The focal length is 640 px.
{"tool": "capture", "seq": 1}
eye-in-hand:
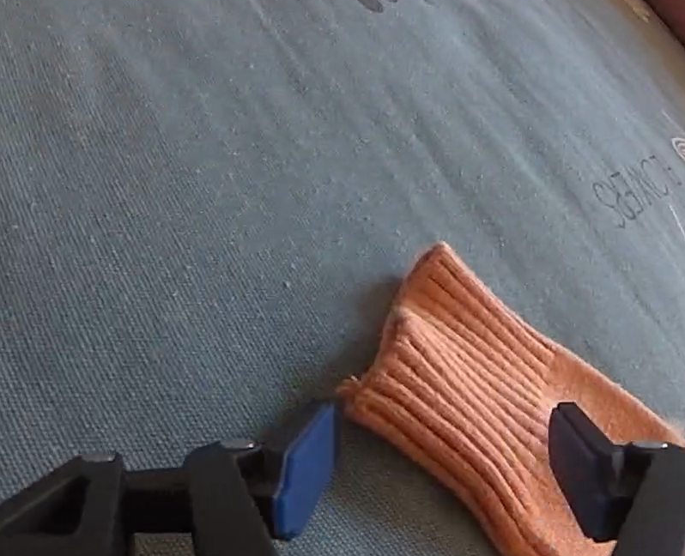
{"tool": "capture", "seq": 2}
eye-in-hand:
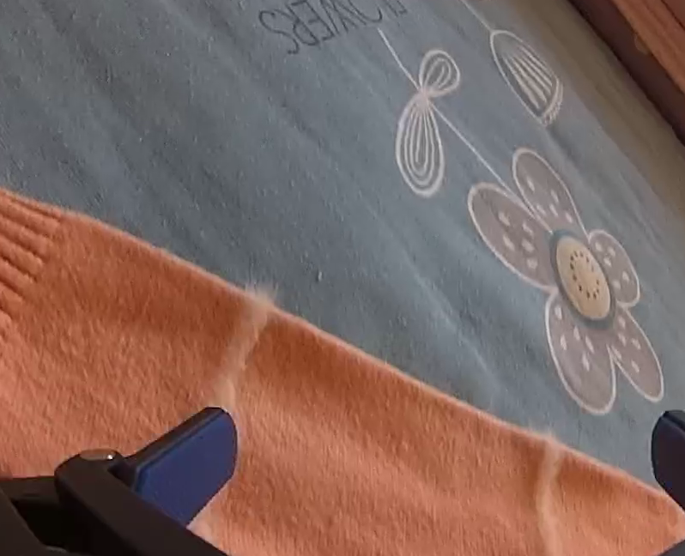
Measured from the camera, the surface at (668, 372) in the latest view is 38 centimeters away.
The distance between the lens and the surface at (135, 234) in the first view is 17 centimeters.
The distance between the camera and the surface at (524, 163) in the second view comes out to 39 centimeters.
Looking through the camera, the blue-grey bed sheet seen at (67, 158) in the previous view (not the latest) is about 17 centimeters away.
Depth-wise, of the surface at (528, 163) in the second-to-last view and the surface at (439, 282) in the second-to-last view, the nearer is the surface at (439, 282) in the second-to-last view.
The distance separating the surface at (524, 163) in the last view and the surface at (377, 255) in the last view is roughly 18 centimeters.
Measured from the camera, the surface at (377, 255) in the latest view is 26 centimeters away.
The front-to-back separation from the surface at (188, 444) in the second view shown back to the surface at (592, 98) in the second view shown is 42 centimeters.
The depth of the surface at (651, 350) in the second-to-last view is 26 centimeters.
